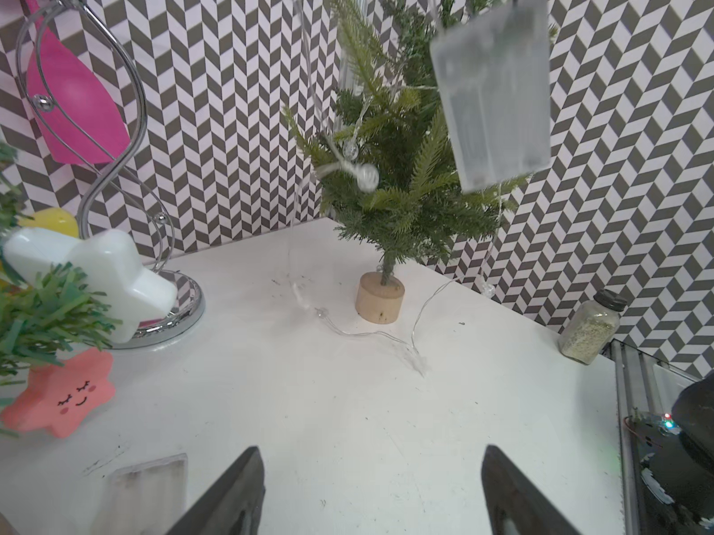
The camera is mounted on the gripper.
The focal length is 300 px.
Where in the image do you see the table, and how far from the camera (in millimeters)?
(322, 406), 341 millimeters
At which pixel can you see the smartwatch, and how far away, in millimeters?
I don't see the smartwatch anywhere in the frame.
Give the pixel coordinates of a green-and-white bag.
There isn't a green-and-white bag in this view.
What's the depth to the spice jar? Use millimeters.
From the lens, the spice jar is about 493 millimeters away.
